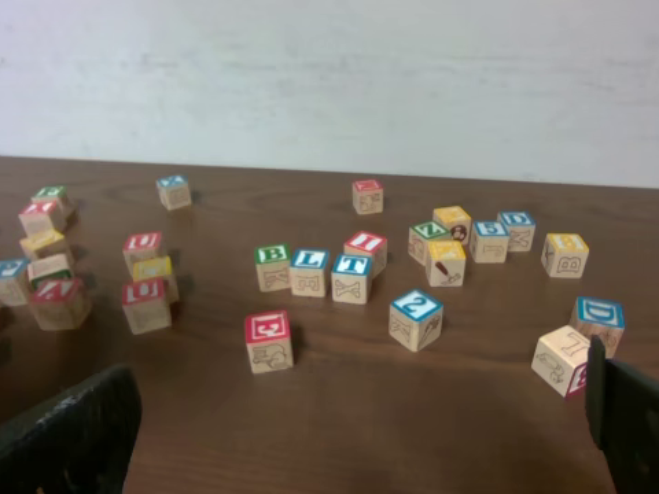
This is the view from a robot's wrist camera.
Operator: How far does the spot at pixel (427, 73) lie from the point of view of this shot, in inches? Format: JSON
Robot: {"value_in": 21.3}
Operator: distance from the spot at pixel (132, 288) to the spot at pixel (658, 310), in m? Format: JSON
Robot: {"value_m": 0.434}
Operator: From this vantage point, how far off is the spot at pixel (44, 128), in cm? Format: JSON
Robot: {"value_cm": 70.0}
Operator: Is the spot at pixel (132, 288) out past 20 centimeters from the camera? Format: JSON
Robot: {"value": true}
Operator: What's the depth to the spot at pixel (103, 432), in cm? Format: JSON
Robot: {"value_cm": 7.8}
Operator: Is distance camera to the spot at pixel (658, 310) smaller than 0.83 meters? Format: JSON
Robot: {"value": true}
